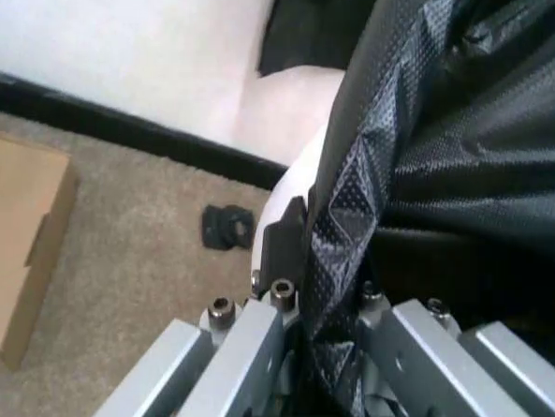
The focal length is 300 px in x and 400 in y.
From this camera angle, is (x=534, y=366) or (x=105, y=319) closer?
(x=534, y=366)

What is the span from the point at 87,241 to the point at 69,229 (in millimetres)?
25

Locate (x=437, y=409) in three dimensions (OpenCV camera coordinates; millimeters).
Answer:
(36, 34, 67)

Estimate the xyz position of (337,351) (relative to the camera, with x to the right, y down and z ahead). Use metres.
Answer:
(0.018, 0.032, 0.089)

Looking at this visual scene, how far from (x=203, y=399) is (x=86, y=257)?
1.318ft

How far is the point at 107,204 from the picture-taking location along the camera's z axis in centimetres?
43.1

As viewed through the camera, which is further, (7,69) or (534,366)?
(7,69)

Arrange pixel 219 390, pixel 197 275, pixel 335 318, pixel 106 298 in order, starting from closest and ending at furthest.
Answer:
pixel 219 390, pixel 335 318, pixel 106 298, pixel 197 275

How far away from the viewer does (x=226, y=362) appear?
0.07 m

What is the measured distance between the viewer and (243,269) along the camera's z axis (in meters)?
0.48

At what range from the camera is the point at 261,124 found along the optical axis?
1.541 feet

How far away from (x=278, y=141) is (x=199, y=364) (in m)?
0.43

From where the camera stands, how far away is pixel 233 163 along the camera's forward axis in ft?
1.70

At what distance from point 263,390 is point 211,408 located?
0.02 m

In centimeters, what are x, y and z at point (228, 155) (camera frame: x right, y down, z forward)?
(-8.0, -6.6, 50.4)

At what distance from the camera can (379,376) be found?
90mm

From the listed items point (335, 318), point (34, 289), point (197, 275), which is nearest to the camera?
point (335, 318)

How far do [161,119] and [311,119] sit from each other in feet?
0.74

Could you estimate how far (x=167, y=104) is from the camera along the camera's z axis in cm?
43.8

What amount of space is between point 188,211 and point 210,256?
0.07 meters

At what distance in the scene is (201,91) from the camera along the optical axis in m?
0.43

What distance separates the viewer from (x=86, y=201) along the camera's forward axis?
1.381ft

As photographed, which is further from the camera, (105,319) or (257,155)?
(257,155)
